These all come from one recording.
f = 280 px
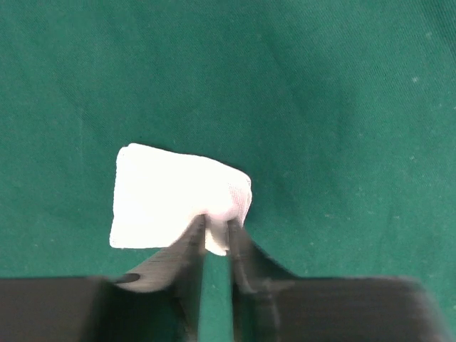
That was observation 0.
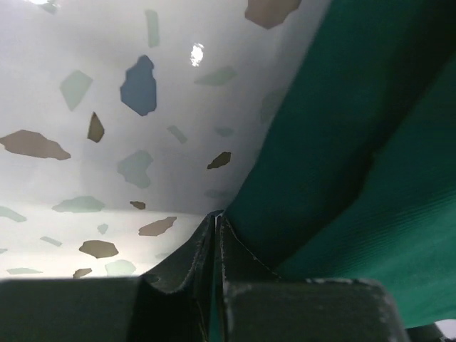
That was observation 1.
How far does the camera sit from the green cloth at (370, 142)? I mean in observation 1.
11.2 centimeters
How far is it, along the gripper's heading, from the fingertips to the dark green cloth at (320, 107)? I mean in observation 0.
2.5 centimeters
